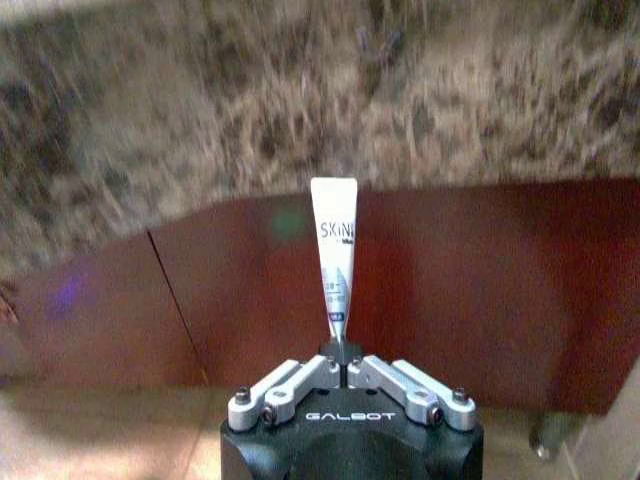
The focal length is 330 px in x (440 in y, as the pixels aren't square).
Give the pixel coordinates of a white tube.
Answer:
(333, 255)

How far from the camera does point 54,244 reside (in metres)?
0.340
